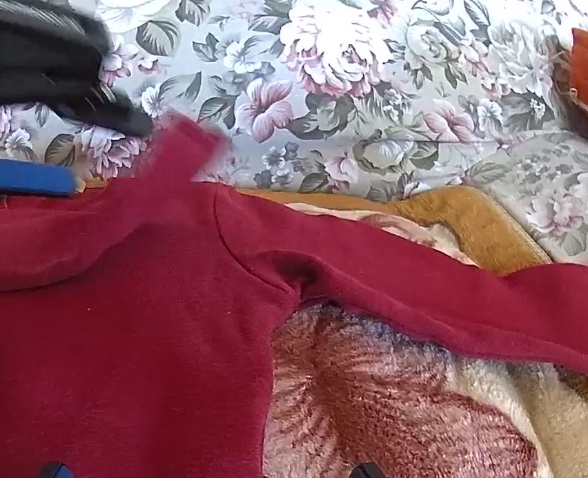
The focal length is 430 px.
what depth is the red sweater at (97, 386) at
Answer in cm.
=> Around 14.9 centimetres.
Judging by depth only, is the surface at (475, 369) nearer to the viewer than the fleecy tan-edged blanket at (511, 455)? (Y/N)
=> N.
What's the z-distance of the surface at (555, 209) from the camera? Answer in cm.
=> Around 35.2 centimetres.
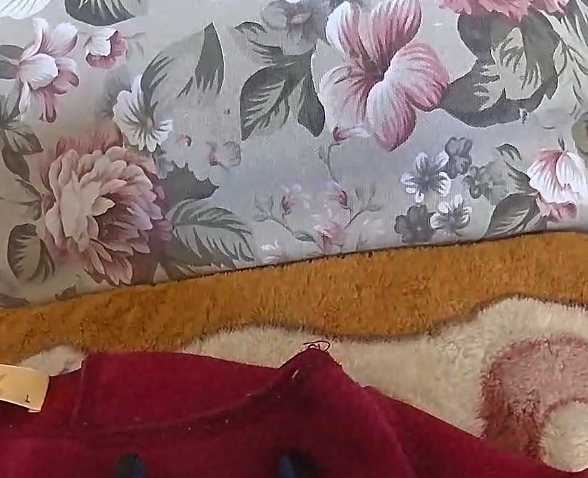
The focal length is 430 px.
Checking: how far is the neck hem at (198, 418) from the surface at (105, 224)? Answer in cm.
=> Around 13.2 centimetres.
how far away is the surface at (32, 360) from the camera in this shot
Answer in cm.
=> Around 19.0 centimetres.
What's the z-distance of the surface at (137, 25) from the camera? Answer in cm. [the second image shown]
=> Around 18.2 centimetres.
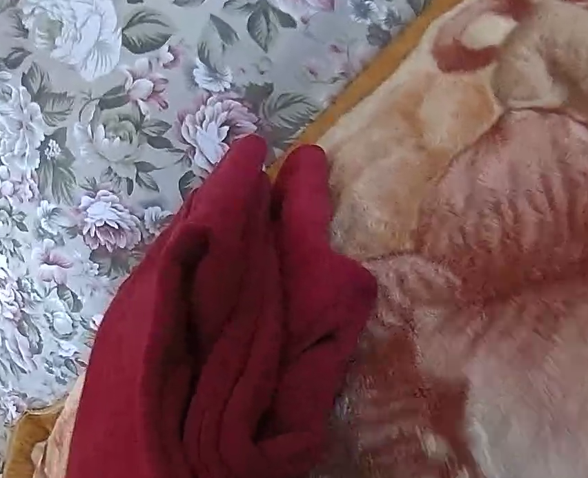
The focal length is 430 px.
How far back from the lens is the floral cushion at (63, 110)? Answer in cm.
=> Around 38.2 centimetres.
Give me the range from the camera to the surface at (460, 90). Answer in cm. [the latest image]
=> Around 19.0 centimetres.
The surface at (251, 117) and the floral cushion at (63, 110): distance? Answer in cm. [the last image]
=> Around 19.8 centimetres.
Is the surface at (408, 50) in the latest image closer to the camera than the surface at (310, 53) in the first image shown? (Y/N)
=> Y.
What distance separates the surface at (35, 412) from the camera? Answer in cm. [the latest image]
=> Around 57.9 centimetres.
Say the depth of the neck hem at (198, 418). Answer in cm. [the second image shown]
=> Around 12.0 centimetres.
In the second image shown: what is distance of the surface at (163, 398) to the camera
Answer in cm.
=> Around 13.0 centimetres.
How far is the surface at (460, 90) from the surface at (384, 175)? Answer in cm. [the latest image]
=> Around 6.0 centimetres.
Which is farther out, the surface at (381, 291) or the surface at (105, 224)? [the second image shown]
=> The surface at (105, 224).
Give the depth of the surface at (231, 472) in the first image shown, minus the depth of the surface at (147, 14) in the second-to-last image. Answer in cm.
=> -5.7 centimetres.
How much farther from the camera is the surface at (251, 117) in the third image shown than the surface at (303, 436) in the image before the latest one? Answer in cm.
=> 24.7 centimetres.
